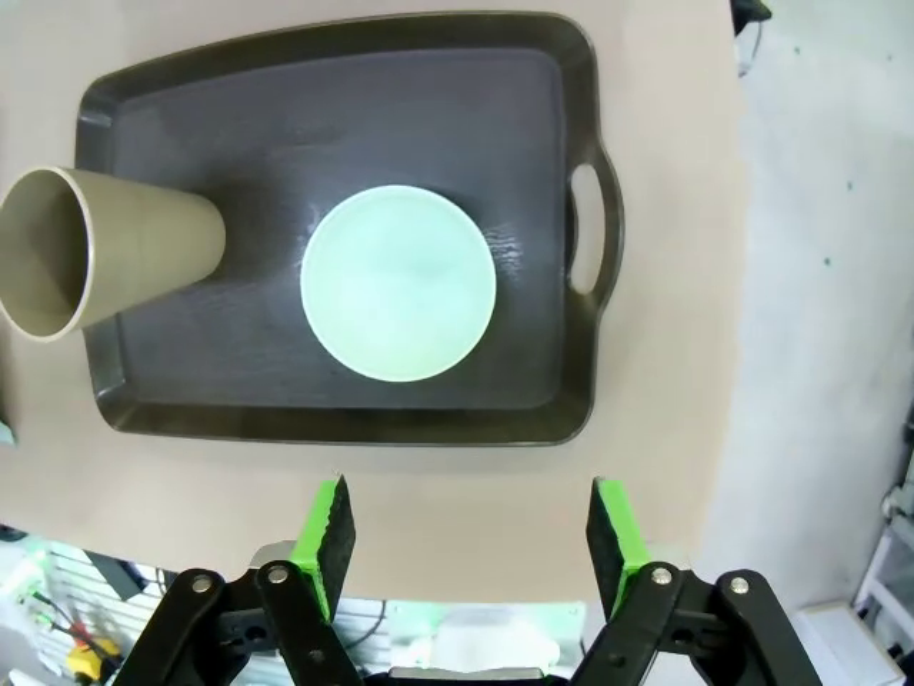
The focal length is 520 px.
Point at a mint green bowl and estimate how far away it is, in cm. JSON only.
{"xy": [397, 267], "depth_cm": 30.5}
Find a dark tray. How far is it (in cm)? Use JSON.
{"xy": [471, 107], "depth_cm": 31.6}
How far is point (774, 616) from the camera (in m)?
0.082
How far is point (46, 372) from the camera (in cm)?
37.7
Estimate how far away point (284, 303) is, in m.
0.352
